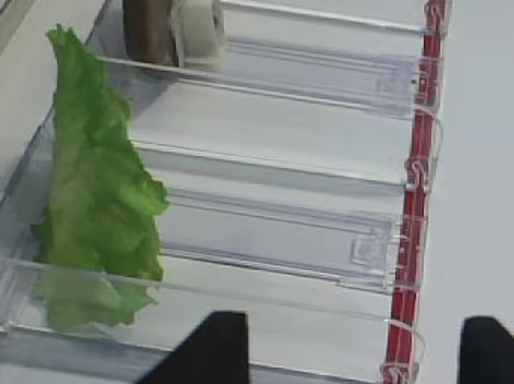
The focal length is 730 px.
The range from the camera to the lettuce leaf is 27 cm.
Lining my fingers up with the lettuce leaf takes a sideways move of 10 cm left.
